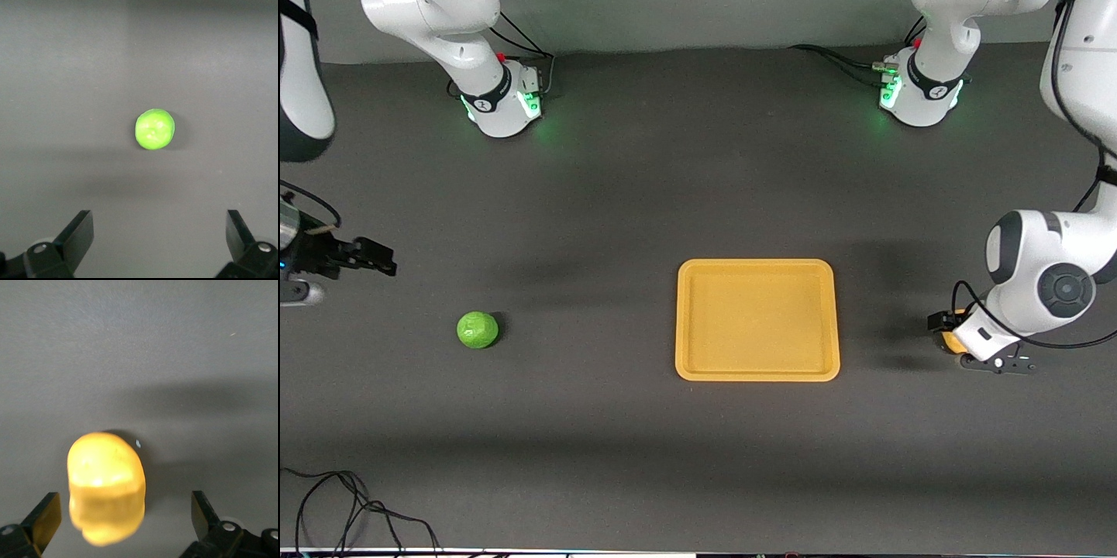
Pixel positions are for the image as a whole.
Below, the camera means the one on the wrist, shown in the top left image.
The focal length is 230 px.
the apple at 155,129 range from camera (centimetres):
39.0
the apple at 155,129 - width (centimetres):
7.2
